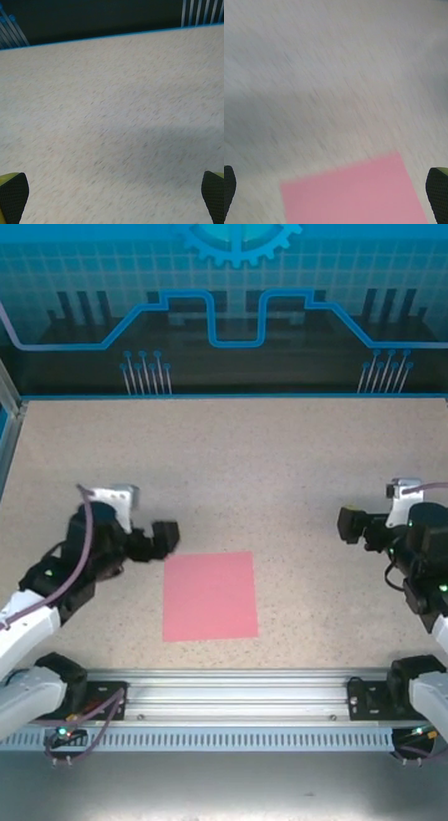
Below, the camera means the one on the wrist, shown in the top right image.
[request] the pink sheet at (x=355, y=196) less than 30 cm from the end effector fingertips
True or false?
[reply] true
